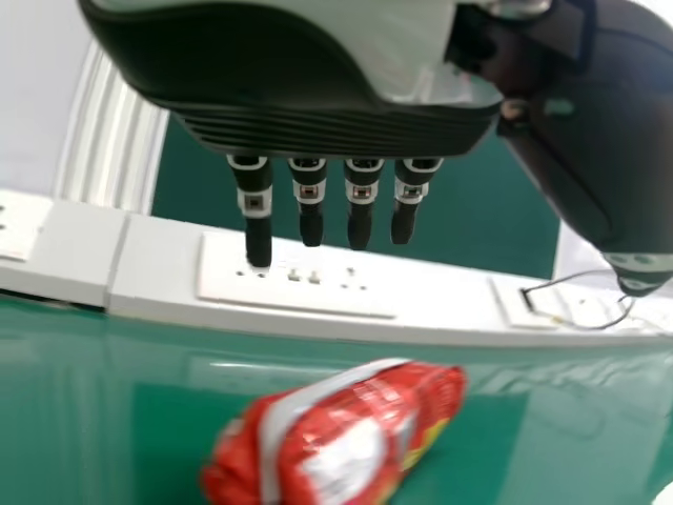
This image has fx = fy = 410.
[request] Depth estimate for point (425, 236), please. [centimeters] Tell me briefly.
[reply] It's about 60 centimetres away.
